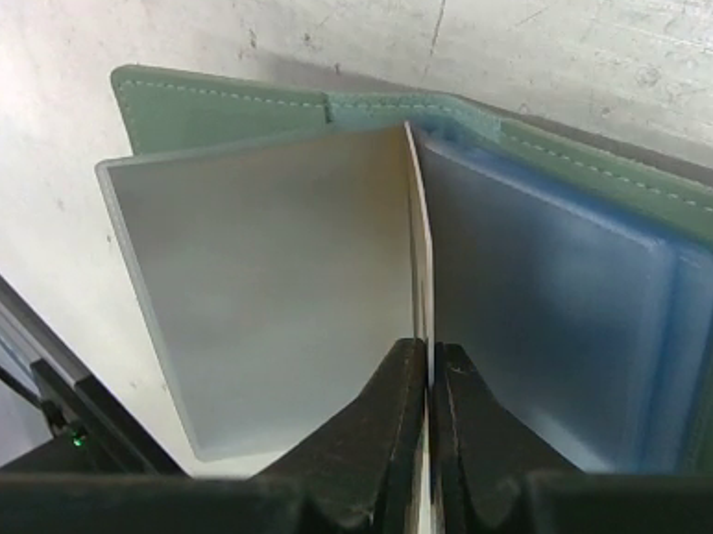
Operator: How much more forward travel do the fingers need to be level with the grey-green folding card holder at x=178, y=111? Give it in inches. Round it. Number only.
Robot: 2
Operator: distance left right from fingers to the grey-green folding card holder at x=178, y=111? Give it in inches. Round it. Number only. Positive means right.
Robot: -2
